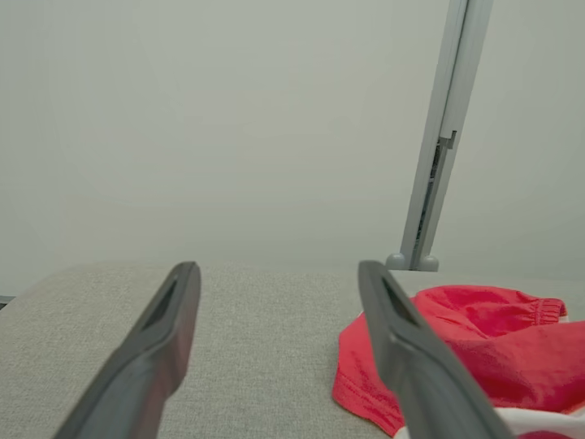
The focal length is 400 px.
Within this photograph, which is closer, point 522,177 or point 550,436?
point 550,436

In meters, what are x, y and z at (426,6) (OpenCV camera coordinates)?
(0.227, -0.361, 0.690)

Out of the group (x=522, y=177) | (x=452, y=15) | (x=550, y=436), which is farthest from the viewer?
(x=522, y=177)

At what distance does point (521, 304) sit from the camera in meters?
0.347

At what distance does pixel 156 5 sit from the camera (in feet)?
2.237

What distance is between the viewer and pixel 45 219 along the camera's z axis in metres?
0.824

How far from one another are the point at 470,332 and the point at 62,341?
0.340 metres

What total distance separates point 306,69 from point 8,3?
52.3 cm

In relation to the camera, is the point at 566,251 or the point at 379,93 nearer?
the point at 379,93

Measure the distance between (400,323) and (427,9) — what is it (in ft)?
2.455

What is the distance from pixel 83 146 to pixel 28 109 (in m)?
0.116

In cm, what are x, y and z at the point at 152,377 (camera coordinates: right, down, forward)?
(-2.6, 2.9, 7.1)

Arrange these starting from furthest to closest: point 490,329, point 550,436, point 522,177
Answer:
point 522,177, point 490,329, point 550,436

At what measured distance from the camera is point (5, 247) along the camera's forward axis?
0.846 meters

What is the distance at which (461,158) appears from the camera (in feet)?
2.566

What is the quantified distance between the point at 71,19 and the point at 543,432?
0.841 meters

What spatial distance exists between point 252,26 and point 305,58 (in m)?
0.105

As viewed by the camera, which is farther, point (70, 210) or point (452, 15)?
point (70, 210)

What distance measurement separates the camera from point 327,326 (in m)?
0.371

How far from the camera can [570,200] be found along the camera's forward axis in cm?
81.6

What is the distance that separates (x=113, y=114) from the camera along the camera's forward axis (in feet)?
2.449

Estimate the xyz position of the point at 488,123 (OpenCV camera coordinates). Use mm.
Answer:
(368, -179, 758)

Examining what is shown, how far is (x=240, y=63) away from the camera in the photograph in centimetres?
71.8
